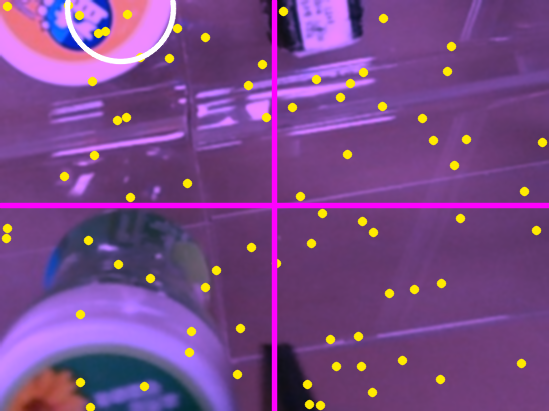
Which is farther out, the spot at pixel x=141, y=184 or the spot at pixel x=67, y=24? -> The spot at pixel x=141, y=184.
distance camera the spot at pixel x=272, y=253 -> 37.0 centimeters.
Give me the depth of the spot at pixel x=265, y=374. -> 13.7 centimeters.
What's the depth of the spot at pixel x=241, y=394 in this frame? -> 39.0 centimeters.
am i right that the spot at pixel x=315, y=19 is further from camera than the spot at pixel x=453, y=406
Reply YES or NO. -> NO.
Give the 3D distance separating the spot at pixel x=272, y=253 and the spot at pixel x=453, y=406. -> 13.9 centimeters.
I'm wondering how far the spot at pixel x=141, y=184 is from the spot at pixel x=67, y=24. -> 5.9 centimeters.
